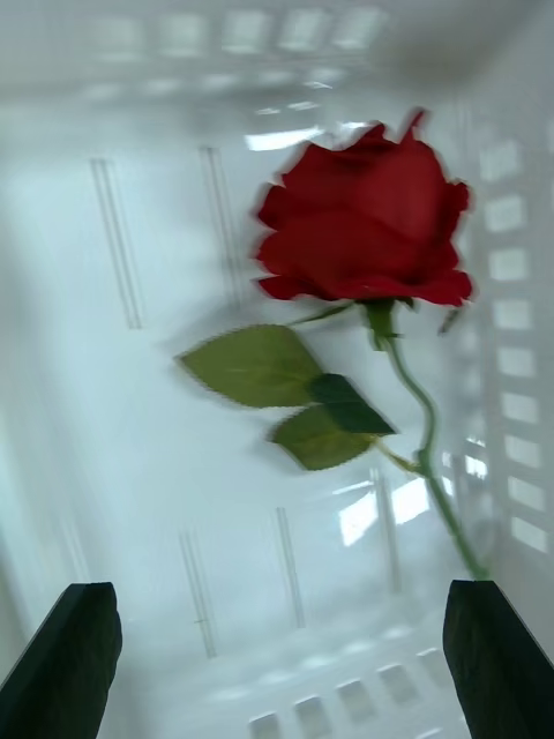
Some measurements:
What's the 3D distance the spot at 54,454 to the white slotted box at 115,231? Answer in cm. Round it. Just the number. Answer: 10
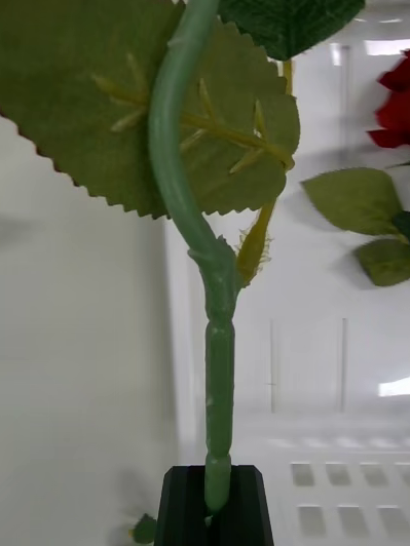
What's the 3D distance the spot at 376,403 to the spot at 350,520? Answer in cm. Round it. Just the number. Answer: 8
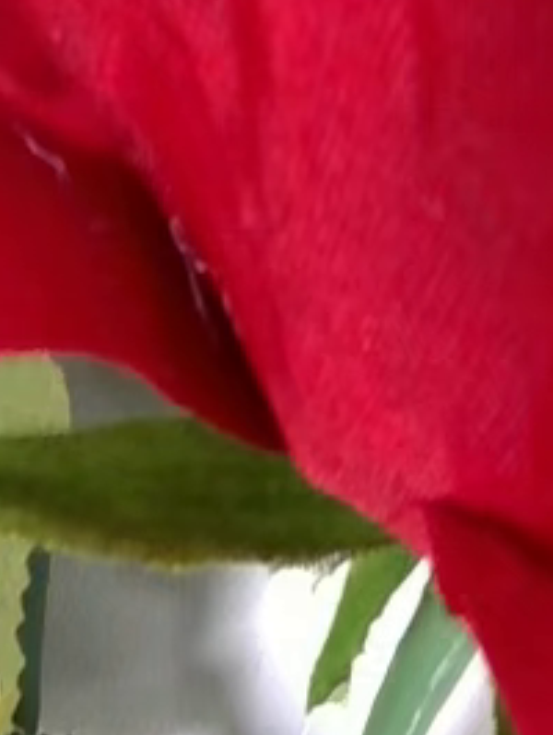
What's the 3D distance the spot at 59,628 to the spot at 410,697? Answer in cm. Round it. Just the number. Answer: 3
